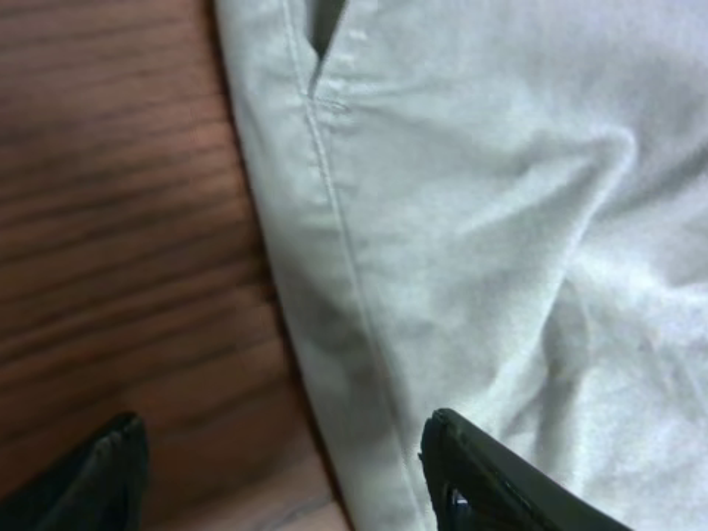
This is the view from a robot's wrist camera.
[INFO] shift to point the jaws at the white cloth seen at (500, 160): right 6.5 cm, then up 3.8 cm
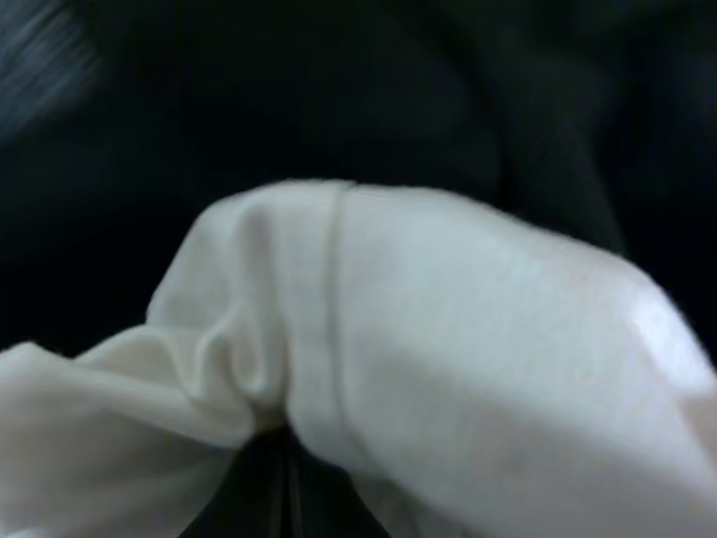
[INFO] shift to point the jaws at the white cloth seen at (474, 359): right 3.6 cm, then up 1.7 cm
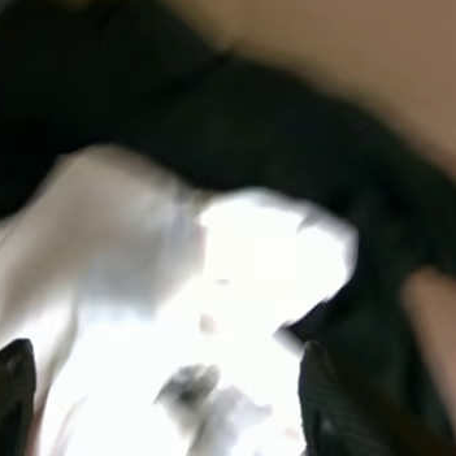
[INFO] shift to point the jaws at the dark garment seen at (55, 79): left 8.4 cm, then up 3.7 cm
